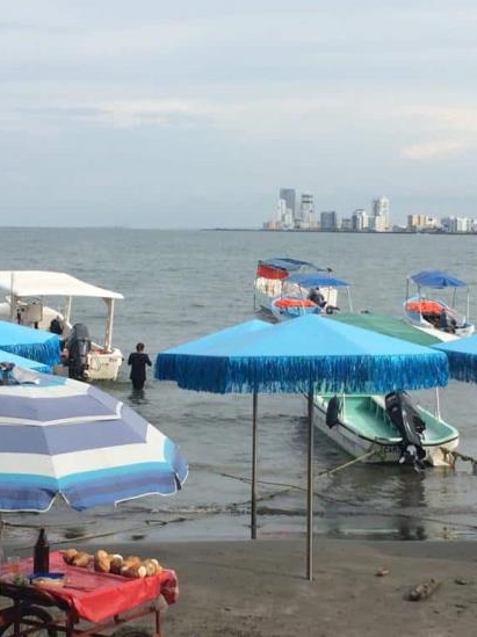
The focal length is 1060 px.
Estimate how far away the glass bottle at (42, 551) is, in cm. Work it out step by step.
Edges: (41, 527), (41, 575)
Actual size ≈ 31.2 cm
Size in the image = 575 - 527 = 48 px
Depth = focal length * actual size / size in the image = 1060 * 31.2 / 48 = 689.0 cm
